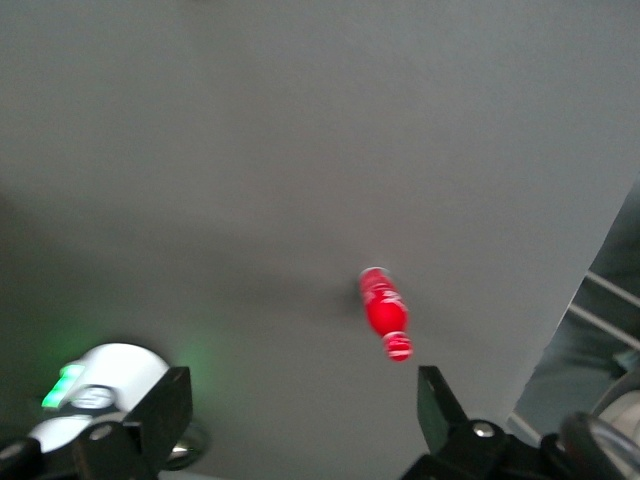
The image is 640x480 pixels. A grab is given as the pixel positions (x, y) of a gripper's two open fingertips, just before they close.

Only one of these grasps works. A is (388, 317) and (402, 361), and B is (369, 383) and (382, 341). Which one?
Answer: A

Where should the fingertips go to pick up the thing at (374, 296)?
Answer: [[374, 353], [409, 320]]

